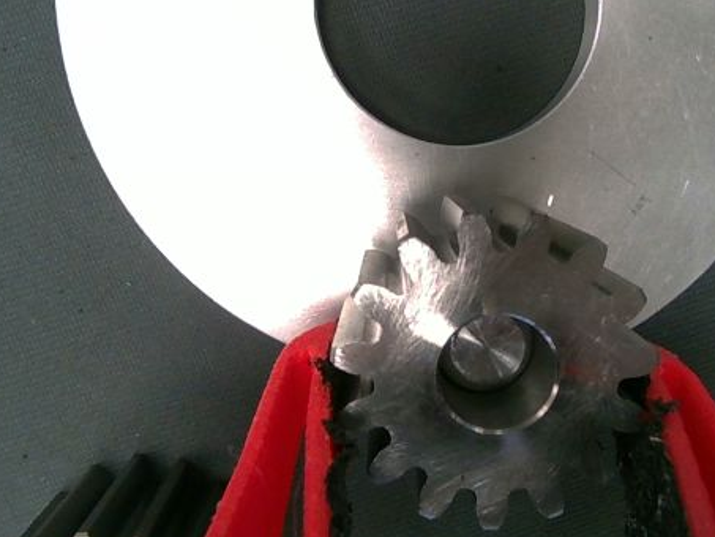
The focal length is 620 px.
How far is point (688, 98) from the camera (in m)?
0.112
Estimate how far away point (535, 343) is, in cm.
8.0
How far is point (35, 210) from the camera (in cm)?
10.9
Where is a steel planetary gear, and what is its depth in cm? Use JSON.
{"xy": [488, 340], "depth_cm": 8.0}
